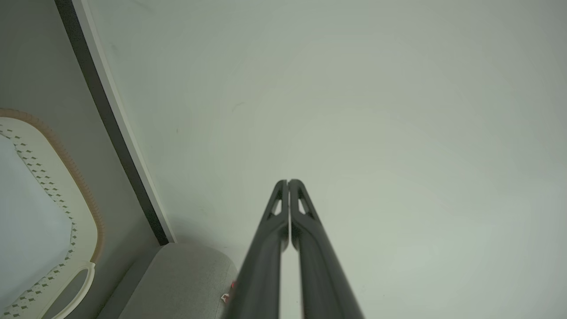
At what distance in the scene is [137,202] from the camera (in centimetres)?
71.2

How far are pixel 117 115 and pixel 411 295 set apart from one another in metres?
1.32

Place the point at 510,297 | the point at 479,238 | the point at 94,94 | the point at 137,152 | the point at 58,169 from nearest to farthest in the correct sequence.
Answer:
1. the point at 58,169
2. the point at 94,94
3. the point at 137,152
4. the point at 479,238
5. the point at 510,297

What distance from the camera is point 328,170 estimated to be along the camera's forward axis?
0.64 m

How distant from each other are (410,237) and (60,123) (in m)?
1.06

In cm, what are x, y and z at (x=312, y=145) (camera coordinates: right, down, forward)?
(7.8, -6.6, 59.3)

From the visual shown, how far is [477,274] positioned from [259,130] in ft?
3.44

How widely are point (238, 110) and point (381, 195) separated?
0.50 metres

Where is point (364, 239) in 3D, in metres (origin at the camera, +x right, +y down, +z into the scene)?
(0.295, 0.257, 0.786)

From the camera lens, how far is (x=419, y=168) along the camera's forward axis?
24.29 inches

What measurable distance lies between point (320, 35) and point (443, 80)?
0.998 feet

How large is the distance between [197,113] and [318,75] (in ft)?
1.03

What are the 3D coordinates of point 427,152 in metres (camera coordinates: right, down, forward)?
(0.397, -0.047, 0.588)

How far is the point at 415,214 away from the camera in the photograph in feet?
2.32

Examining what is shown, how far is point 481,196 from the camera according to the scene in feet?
2.13

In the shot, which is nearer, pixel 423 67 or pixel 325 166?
pixel 423 67

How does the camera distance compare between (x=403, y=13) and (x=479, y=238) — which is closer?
(x=403, y=13)

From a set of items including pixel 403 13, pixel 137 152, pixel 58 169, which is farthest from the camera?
pixel 137 152

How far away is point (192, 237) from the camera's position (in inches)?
32.22

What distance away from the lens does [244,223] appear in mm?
766

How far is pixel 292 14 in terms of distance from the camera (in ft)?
1.42

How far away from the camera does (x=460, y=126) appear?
543mm

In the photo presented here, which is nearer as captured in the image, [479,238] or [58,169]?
[58,169]
